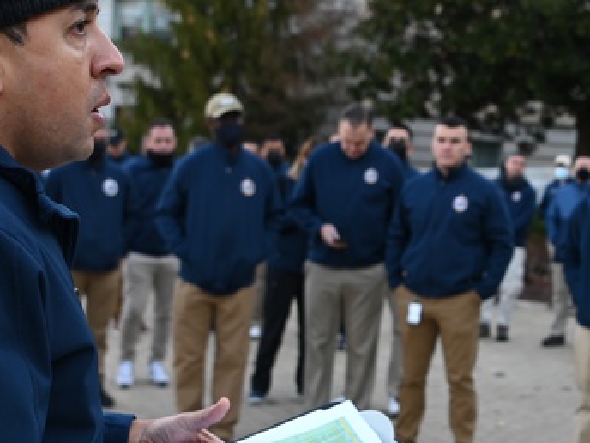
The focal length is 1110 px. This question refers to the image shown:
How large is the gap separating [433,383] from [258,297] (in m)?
2.78

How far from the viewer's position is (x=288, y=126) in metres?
29.2

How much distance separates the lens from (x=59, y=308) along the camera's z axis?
1.71 m

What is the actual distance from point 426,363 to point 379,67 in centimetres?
2043

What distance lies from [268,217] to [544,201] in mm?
8071

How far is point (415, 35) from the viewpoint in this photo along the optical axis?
28688 mm

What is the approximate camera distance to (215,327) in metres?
8.62

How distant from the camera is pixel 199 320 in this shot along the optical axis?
28.0 ft

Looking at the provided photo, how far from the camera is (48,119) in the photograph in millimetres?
1848

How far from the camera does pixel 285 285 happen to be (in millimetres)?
10393

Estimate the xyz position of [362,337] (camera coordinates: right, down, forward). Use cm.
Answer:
(56, 95, 902)

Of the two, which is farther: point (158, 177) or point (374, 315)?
point (158, 177)

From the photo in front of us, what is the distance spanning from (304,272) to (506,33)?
17054 mm

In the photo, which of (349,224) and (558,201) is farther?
(558,201)

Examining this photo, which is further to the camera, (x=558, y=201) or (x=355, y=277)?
(x=558, y=201)

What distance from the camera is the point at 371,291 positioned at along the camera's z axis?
896 cm

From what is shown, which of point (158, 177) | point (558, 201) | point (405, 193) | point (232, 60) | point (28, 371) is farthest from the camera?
point (232, 60)

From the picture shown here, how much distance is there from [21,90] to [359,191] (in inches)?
280

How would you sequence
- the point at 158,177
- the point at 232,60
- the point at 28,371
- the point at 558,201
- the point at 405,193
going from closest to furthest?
the point at 28,371
the point at 405,193
the point at 158,177
the point at 558,201
the point at 232,60

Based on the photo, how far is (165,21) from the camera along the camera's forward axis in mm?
42639

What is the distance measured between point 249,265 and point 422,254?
132 centimetres

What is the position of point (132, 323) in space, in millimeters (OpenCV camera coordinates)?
(-1537, 987, 10850)

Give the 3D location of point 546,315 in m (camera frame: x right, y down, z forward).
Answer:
(3.97, 1.48, 17.12)
